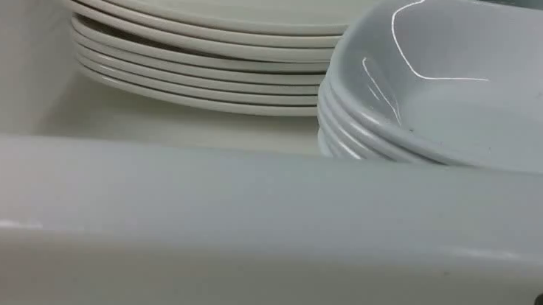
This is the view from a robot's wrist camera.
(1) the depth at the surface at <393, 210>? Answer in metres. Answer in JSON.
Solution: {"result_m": 0.126}
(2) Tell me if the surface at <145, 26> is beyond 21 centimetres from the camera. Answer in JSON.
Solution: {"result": true}
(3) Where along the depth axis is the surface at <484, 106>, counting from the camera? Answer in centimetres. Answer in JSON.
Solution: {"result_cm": 24.9}
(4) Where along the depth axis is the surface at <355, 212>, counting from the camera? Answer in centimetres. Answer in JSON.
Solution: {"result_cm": 12.6}
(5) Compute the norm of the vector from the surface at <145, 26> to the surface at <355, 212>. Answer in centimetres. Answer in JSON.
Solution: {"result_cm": 28.4}
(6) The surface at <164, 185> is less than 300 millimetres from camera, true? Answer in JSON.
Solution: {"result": true}
